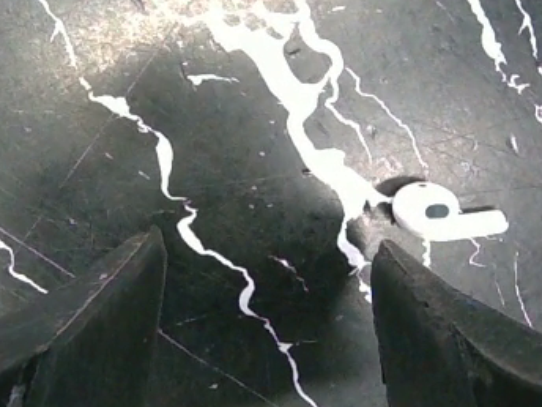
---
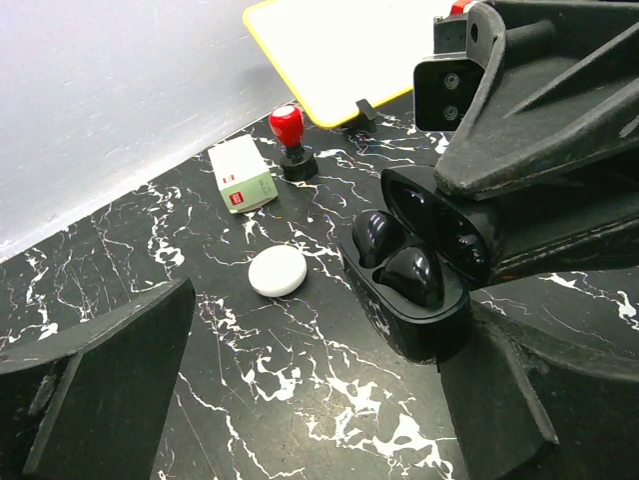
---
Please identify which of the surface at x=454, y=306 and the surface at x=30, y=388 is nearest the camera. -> The surface at x=30, y=388.
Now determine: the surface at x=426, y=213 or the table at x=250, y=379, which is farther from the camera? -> The table at x=250, y=379.
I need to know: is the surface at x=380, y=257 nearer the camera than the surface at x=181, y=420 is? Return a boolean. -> True
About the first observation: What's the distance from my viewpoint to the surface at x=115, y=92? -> 5.6 inches.
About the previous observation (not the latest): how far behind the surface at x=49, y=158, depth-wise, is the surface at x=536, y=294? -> 1.1 inches.
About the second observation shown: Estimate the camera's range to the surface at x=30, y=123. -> 17.8 inches.
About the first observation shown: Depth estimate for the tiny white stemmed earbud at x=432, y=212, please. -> 6.3 inches.
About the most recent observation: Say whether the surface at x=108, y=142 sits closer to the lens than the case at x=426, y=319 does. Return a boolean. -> False
